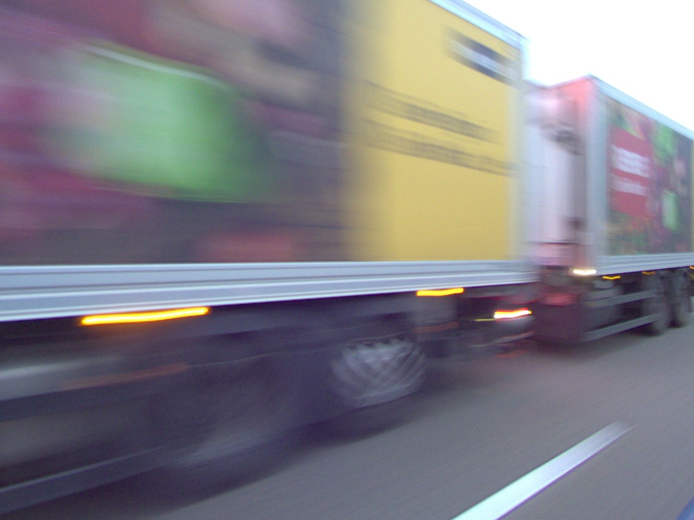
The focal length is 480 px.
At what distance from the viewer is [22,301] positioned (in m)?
2.12

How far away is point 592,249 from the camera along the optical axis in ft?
21.1

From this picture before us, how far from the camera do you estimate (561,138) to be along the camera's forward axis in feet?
22.0

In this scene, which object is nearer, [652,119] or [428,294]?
[428,294]

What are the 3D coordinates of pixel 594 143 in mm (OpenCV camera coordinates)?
(3296, -1503, 6373)

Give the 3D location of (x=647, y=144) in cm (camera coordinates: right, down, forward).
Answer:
(472, -174, 752)

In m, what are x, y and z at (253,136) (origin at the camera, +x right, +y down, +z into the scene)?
(-0.59, -0.74, 2.95)

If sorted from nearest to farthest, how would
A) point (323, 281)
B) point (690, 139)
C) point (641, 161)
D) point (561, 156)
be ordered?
point (323, 281)
point (561, 156)
point (641, 161)
point (690, 139)

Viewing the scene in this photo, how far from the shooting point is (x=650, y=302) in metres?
8.24

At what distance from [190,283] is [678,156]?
30.5 feet

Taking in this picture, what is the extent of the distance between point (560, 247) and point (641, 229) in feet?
5.29

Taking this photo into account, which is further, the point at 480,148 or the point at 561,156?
the point at 561,156

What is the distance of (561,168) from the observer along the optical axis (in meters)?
6.73

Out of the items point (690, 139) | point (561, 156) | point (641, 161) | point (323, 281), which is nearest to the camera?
point (323, 281)

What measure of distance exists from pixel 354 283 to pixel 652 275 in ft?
22.5

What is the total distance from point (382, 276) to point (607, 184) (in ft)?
14.9

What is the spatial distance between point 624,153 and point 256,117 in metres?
6.10

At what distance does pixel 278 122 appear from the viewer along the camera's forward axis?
120 inches

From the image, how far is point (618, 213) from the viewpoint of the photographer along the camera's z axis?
6.72 metres

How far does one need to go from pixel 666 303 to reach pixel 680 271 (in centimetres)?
102

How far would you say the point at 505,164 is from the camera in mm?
4833

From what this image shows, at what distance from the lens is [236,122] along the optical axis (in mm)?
2861

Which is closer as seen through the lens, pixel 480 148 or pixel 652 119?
pixel 480 148
